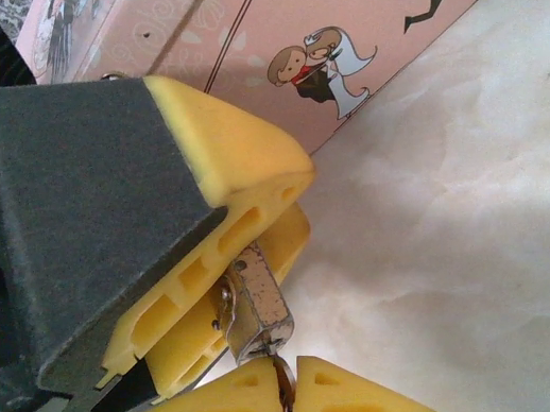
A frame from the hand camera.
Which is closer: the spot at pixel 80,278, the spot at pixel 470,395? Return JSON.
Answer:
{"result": "spot at pixel 80,278"}
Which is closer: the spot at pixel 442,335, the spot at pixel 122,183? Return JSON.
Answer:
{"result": "spot at pixel 122,183"}
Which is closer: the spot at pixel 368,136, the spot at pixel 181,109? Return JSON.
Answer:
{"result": "spot at pixel 181,109"}
